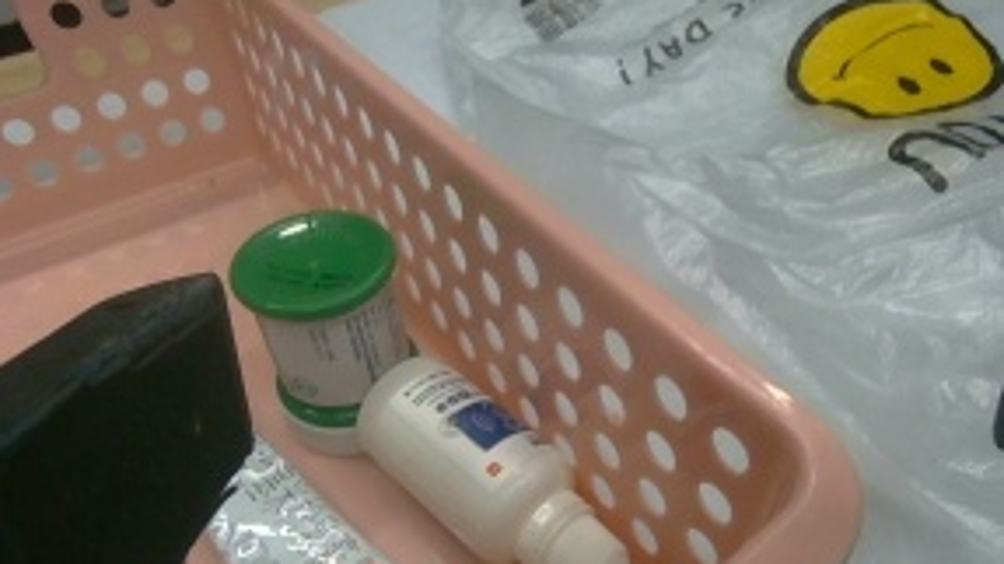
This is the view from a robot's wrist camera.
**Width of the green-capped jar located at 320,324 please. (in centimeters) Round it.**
Around 3 cm, I'd say.

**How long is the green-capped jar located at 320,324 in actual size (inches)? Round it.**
Around 2 in long.

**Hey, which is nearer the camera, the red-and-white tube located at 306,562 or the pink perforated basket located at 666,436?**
Pretty sure it's the pink perforated basket.

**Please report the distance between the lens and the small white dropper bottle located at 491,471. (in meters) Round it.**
Looks like 0.17 m.

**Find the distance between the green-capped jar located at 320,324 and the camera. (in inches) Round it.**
Roughly 7 in.

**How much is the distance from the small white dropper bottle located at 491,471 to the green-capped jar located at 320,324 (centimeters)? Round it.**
Around 5 cm, point to point.

